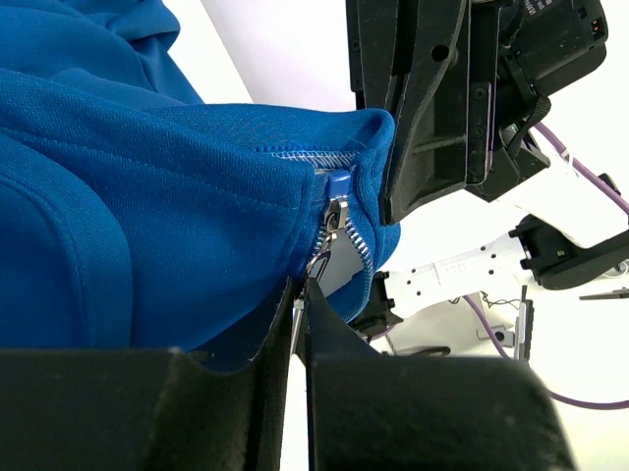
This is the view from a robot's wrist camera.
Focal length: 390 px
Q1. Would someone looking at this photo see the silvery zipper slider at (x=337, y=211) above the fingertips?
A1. Yes.

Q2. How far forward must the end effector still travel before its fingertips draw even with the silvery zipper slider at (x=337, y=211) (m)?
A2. Roughly 0.01 meters.

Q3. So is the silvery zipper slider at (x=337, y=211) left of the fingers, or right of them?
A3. Right.

